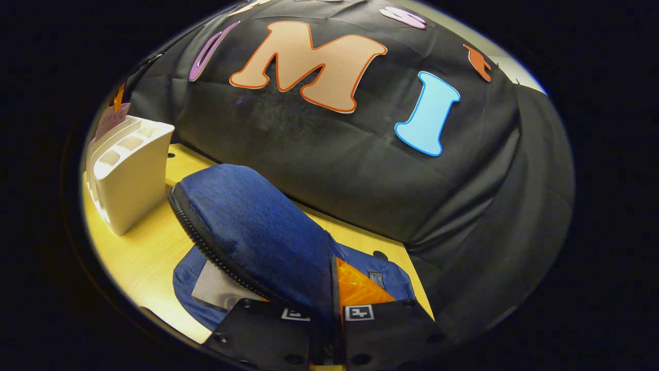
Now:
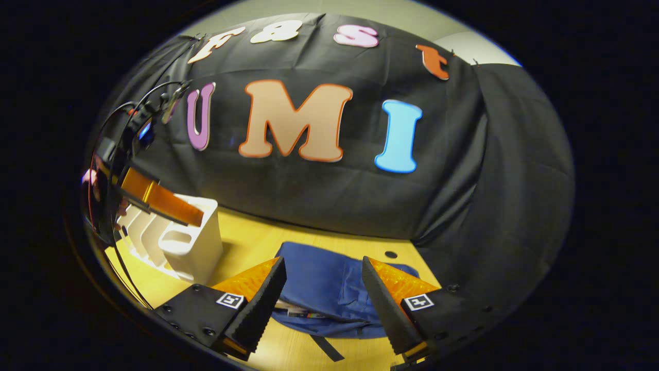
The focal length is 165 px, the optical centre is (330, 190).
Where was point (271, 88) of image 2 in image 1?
[295, 27]
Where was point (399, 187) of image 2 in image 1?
[415, 170]
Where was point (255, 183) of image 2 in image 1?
[235, 124]
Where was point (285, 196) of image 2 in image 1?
[266, 147]
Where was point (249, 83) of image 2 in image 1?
[274, 22]
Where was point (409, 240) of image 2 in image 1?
[402, 244]
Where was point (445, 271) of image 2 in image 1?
[428, 287]
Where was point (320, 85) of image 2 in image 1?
[352, 34]
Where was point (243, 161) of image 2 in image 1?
[230, 96]
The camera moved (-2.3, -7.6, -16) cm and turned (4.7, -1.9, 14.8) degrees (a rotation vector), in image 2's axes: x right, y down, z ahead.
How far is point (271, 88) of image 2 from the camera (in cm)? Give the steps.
Same point in image 1: (295, 27)
Lens distortion: too large to triangulate
Depth by eye ≈ 42.6 cm
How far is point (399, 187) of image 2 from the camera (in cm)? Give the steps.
Same point in image 1: (415, 170)
Lens distortion: too large to triangulate
Depth by eye ≈ 58.3 cm
